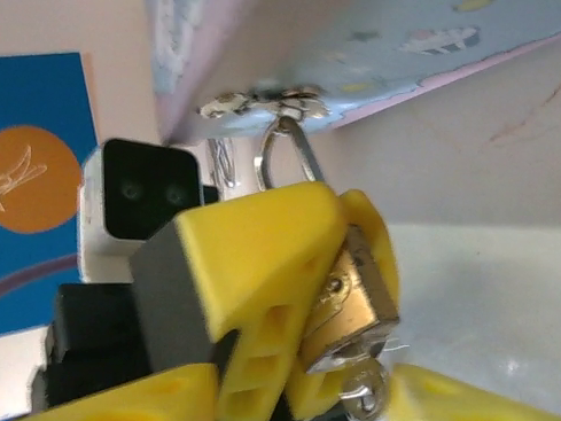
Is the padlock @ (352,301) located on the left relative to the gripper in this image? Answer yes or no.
No
